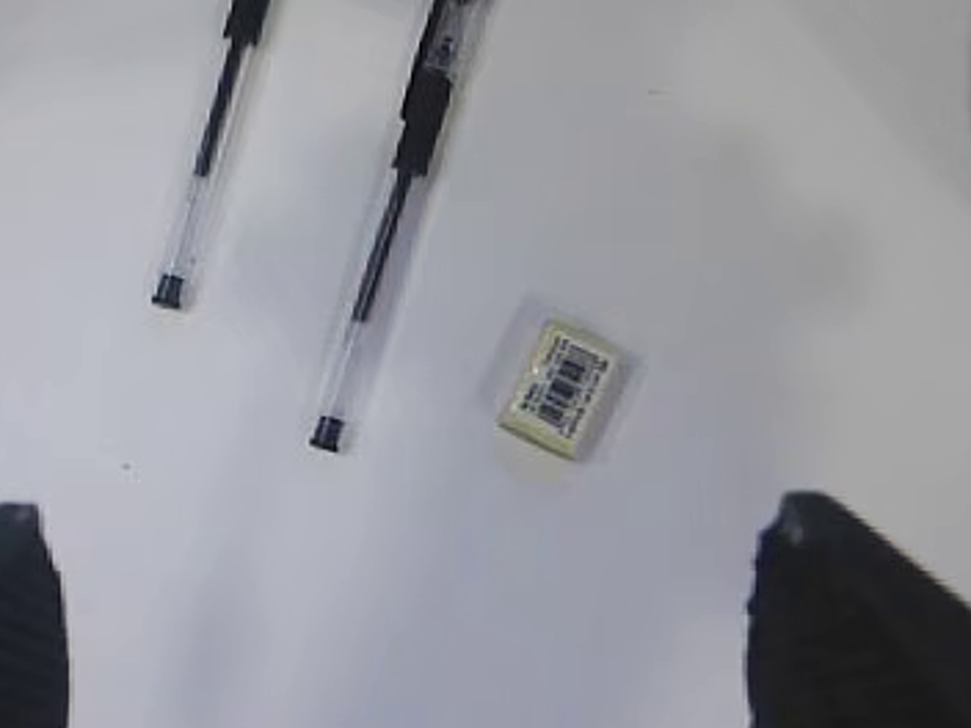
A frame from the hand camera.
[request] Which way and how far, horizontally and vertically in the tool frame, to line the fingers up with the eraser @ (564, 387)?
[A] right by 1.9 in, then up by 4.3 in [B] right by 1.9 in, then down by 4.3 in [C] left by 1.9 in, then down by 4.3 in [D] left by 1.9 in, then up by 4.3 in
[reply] [B]
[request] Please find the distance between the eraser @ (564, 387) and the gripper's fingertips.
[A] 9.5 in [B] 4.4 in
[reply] [A]
